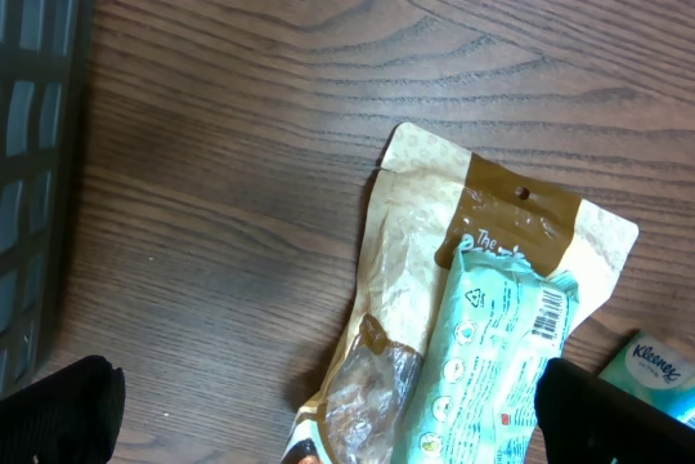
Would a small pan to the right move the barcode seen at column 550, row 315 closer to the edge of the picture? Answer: no
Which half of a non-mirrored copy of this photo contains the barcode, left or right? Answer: right
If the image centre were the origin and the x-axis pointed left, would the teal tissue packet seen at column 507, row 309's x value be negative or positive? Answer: negative
